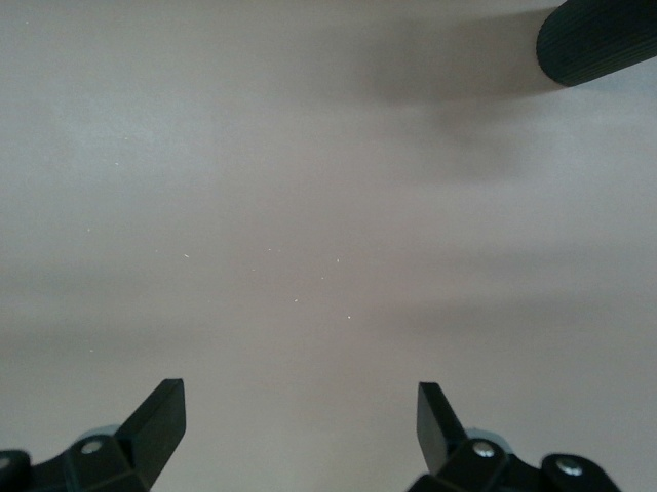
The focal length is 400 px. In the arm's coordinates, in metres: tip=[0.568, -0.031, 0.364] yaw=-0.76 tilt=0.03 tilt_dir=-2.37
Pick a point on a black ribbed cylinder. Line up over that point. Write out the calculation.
Black ribbed cylinder: at (591, 38)
Going straight down, the gripper lands at: (320, 253)
Offset right in the picture ~ 0.271 m
Offset up in the picture ~ 0.227 m
Picture right, in the arm's axes = (cos(yaw), sin(yaw)) = (cos(-0.76), sin(-0.76)) = (0.725, -0.689)
Picture up, in the arm's axes = (-sin(yaw), cos(yaw)) = (0.689, 0.725)
Move = offset right * picture right + offset up * picture up = 0.271 * (0.725, -0.689) + 0.227 * (0.689, 0.725) = (0.353, -0.022) m
New position = tip + move = (0.568, -0.031) + (0.353, -0.022) = (0.921, -0.053) m
Distance to move = sqrt(0.353**2 + (-0.022)**2) = 0.354 m
Lined up to begin with (within 0.02 m)? 0.354 >= 0.02, so no
